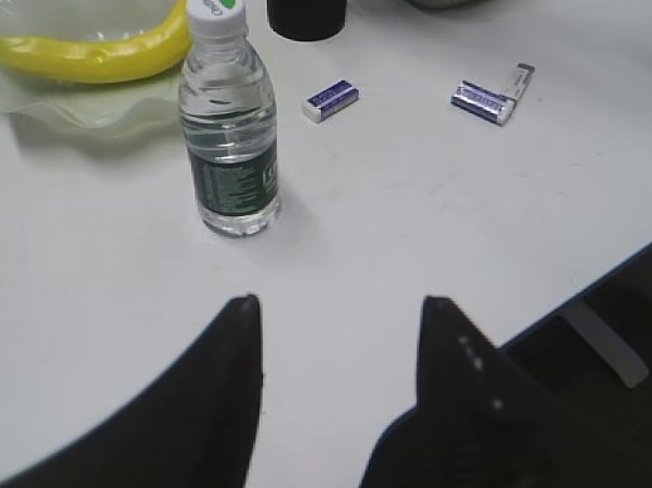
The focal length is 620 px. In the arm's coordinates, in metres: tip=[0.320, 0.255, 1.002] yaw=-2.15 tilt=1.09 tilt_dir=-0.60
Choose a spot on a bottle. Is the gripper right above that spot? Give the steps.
Bottle: pixel (229, 135)
Spot straight below the gripper: below the image
Offset right in the image ≈ -0.054 m
Offset up in the image ≈ 0.206 m
Image right, in the arm's axes = (cos(yaw), sin(yaw)) = (cos(-2.15), sin(-2.15)) = (-0.547, -0.837)
Image up, in the arm's axes = (-sin(yaw), cos(yaw)) = (0.837, -0.547)
Move = offset right * image right + offset up * image up = -0.054 * (-0.547, -0.837) + 0.206 * (0.837, -0.547) = (0.202, -0.067) m
New position = tip + move = (0.320, 0.255) + (0.202, -0.067) = (0.522, 0.188) m
Length of the move = sqrt(0.202^2 + (-0.067)^2) = 0.213 m
Lined up (within 0.02 m)? 0.213 >= 0.02, so no
